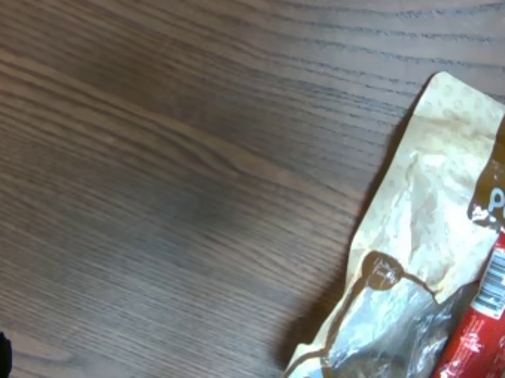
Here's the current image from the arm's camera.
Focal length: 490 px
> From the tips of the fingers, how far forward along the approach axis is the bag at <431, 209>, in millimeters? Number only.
145
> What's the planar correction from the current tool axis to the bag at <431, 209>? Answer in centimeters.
9.0 right, 5.0 down
